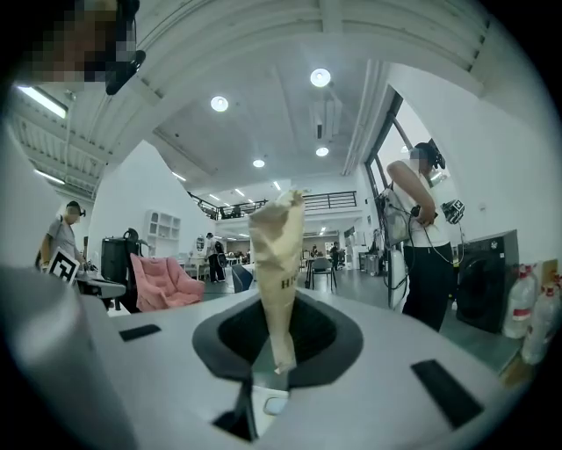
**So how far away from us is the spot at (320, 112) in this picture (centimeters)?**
341.6

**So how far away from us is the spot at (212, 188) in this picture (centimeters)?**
809.5

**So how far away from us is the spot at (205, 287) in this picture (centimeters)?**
296.7

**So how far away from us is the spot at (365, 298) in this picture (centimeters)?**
195.2

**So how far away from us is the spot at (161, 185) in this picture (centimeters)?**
273.2

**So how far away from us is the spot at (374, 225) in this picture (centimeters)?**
435.8

